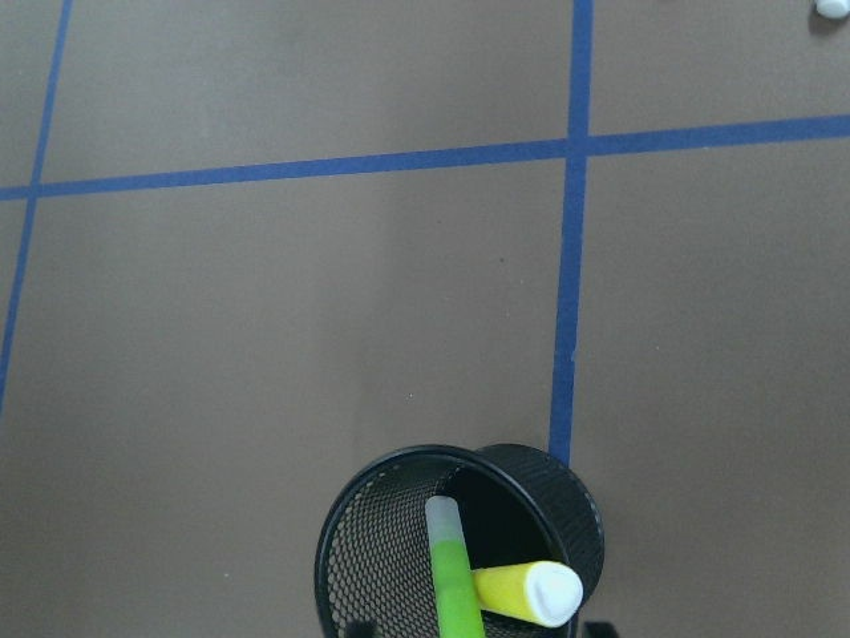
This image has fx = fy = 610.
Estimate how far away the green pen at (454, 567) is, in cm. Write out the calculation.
Real size ≈ 1.2 cm
Edges: (432, 570), (469, 565)
Apparent size = √((469 − 432)² + (570 − 565)²) = 37 px
Distance = focal length × real size / apparent size = 610 × 1.2 / 37 = 19.8 cm
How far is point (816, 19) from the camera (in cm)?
26.7
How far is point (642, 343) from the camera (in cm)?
27.6
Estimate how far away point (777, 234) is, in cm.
26.1
